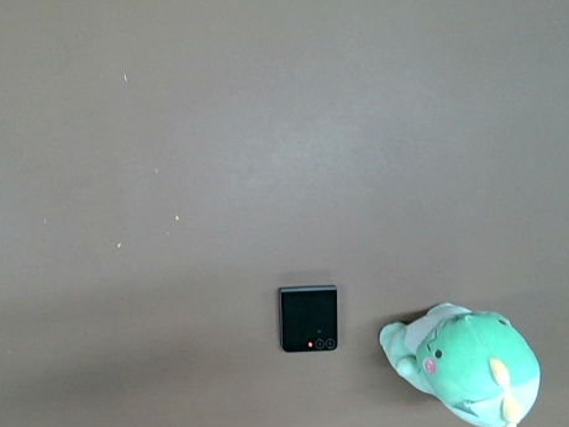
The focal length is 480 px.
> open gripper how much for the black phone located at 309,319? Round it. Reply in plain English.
Roughly 7 cm.
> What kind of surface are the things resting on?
A plain grey-brown flat surface
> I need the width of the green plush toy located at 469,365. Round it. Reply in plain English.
It's about 10 cm across.
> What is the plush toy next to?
The plush toy is next to a black folded phone.
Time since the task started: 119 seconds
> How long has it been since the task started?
119 seconds
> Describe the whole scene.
A black folded phone and a mint-green plush toy with pink cheeks and yellow spikes sit on a plain grey-brown surface. The rest of the surface is mostly empty, with a few tiny pale specks on the left side.
